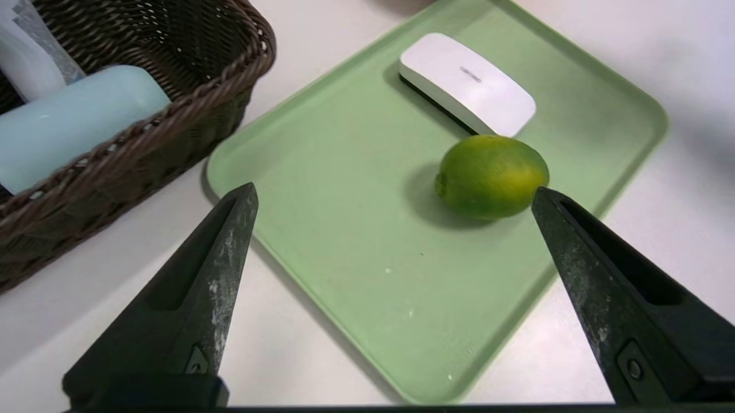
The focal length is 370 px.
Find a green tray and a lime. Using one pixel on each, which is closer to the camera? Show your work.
Green tray: at (427, 281), depth ≈ 28.6 cm
Lime: at (494, 171), depth ≈ 25.9 cm
Depths: 25.9 < 28.6
Closer to the camera: lime
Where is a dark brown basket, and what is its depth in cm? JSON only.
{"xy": [200, 42], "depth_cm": 30.9}
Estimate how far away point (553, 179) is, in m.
0.334
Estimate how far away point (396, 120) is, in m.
0.346
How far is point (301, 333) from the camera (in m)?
0.265
